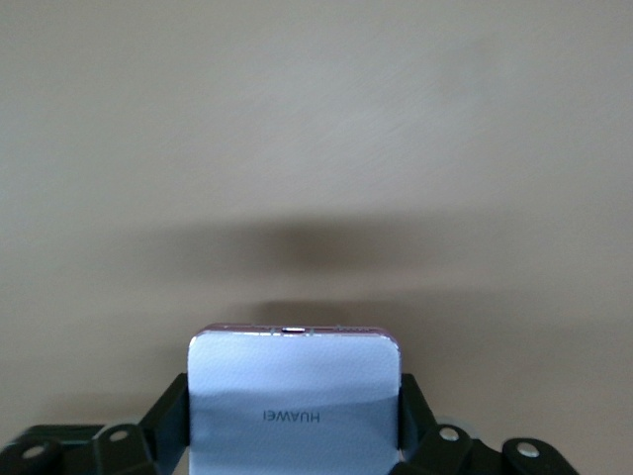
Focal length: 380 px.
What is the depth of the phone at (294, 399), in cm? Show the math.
True size ≈ 7.1 cm
Edge pixels: (190, 399), (398, 399)
Size in pixels = 398 - 190 = 208 px
Distance from the camera = focal length × true size / size in pixels = 380 × 7.1 / 208 = 13.0 cm
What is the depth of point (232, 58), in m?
0.183
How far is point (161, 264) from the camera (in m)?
0.201
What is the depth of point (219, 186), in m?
0.193
